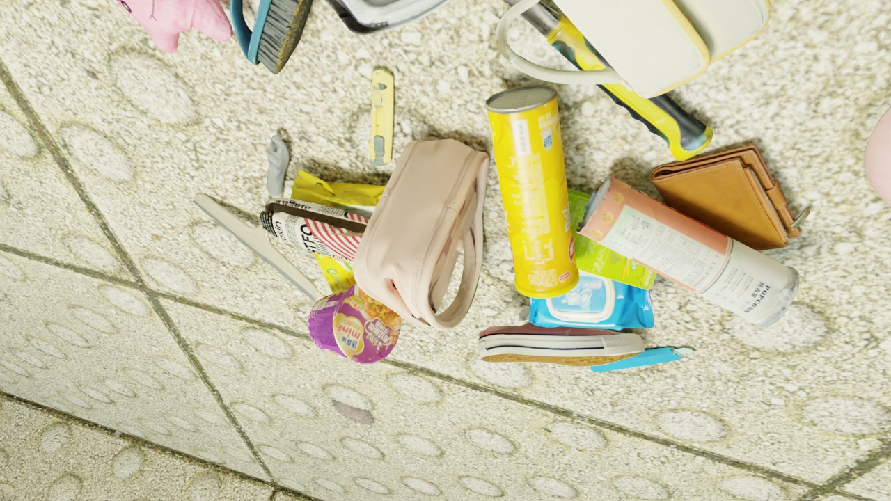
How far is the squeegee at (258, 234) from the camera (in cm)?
88.7
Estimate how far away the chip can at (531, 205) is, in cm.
65.7
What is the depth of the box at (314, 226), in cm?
78.6
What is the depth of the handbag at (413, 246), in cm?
75.6
